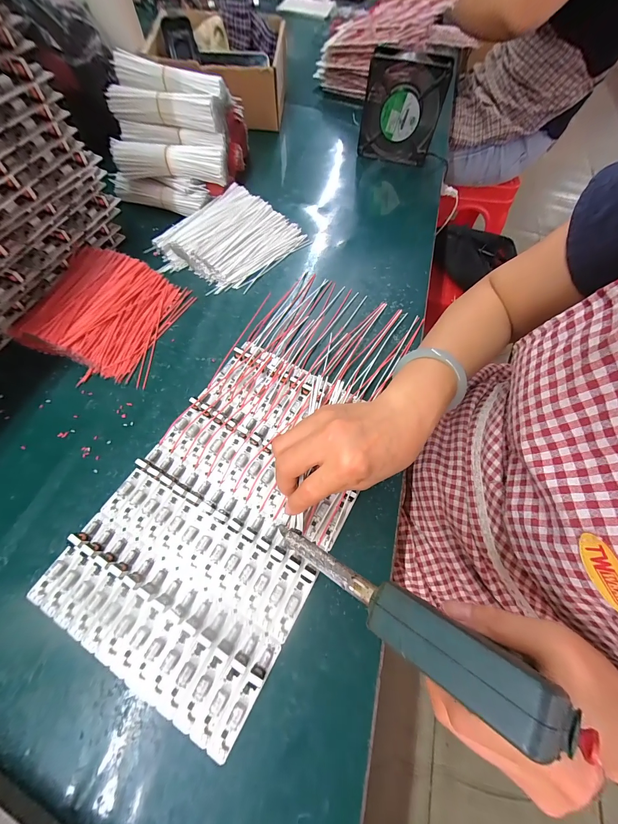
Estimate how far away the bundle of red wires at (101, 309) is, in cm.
34.6
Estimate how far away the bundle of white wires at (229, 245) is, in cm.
40.7
